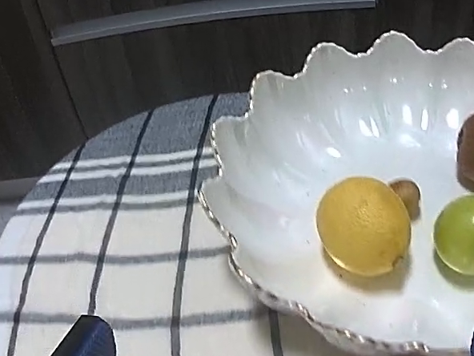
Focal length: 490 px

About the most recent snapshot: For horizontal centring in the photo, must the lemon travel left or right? left
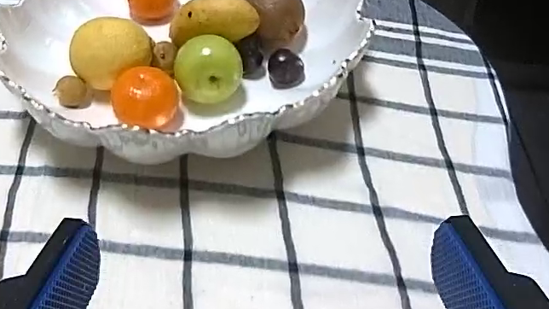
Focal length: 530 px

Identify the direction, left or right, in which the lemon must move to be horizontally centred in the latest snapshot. right
